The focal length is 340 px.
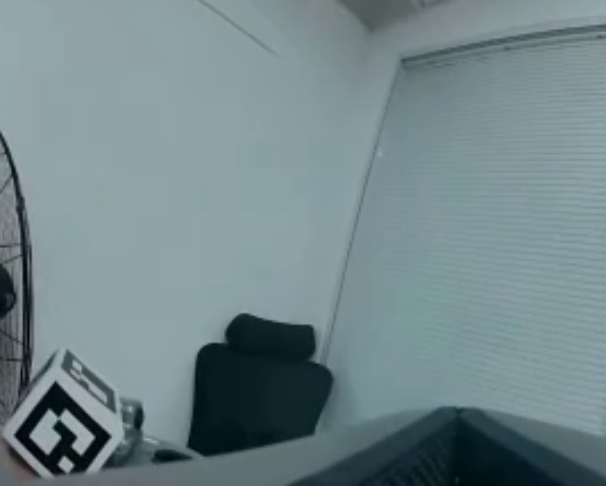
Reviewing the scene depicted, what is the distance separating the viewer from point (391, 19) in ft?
5.452

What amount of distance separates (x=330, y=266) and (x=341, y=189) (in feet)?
1.151

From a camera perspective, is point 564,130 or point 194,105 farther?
point 194,105

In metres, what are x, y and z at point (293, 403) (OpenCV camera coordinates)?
(-0.063, 0.593, 1.283)

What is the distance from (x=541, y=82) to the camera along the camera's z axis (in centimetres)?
92.0

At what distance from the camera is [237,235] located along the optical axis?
1495 mm

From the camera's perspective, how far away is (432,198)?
1.167 metres

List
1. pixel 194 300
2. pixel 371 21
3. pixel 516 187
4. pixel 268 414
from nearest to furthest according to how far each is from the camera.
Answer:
pixel 516 187
pixel 268 414
pixel 194 300
pixel 371 21

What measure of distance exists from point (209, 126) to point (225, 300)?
2.250 ft

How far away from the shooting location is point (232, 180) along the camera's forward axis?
4.836 ft

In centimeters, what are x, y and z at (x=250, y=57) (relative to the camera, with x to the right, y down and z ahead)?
(-26.6, -77.8, 146.7)

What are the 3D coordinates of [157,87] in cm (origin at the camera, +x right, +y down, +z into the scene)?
(-57.1, -55.8, 130.4)

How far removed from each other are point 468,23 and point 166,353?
72.07 inches

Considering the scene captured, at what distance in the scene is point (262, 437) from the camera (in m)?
1.241

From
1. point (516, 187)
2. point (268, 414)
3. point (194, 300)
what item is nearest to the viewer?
point (516, 187)

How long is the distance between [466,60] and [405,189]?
611mm

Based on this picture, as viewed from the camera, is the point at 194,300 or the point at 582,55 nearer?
the point at 582,55

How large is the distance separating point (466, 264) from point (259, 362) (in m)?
0.863

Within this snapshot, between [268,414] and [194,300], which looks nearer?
[268,414]

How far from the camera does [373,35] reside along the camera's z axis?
5.715 ft

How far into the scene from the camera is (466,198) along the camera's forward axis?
105.6 cm

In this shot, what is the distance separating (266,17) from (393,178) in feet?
3.107

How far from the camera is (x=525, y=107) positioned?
94.9 centimetres
